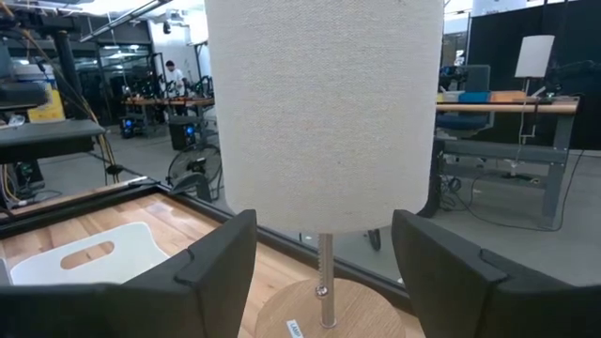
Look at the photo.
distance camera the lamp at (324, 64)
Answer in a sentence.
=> The lamp at (324, 64) lies at roughly 6.7 inches from the camera.
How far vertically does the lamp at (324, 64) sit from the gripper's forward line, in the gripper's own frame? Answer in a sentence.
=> Aligning the fingers with the lamp at (324, 64), as seen in the wrist camera, takes a vertical move of 2.0 inches up.
